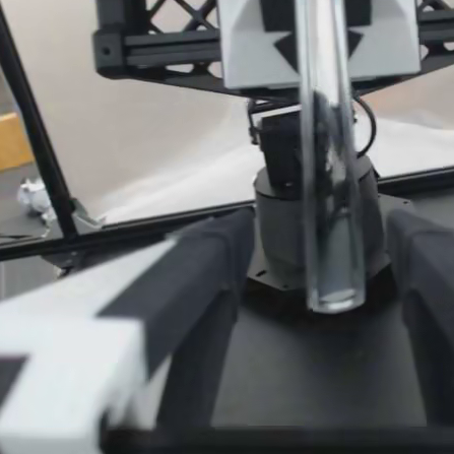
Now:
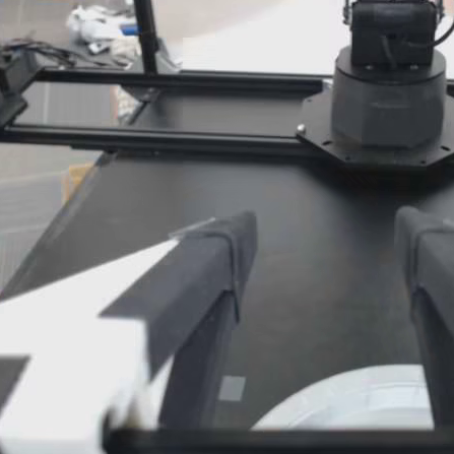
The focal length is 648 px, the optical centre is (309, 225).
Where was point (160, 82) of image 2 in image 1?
[83, 244]
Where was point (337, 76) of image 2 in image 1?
[259, 200]
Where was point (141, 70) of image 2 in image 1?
[60, 235]
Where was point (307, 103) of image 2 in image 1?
hidden
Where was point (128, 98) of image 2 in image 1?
[50, 267]
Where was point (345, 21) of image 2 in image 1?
[254, 141]
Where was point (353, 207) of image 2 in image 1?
[301, 340]
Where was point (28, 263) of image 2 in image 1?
out of view
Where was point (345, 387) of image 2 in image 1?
out of view
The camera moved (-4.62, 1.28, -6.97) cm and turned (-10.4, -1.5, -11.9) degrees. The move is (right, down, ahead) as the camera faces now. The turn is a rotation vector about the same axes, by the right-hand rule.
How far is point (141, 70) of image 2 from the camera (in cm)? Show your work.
Same point in image 1: (60, 235)
Lens distortion: small
With the camera's turn undone = (60, 235) rotated by (10.4, 1.5, 11.9) degrees = (90, 67)
Disparity in x = 90 − 141 = -51 px
Pixels from centre = 90 − 309 = -219 px
Depth = (focal length × move right − pixels from centre × move ahead) ÷ disparity = (648 × (-4.62) − (-219) × (-6.97)) ÷ (-51) = (-2993.76 − 1526.43) ÷ (-51) = -4520.19 ÷ (-51) = 88.6 cm
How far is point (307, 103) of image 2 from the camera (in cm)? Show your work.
Same point in image 1: hidden, so can't triangulate
Depth by eye ≈ 76.3 cm
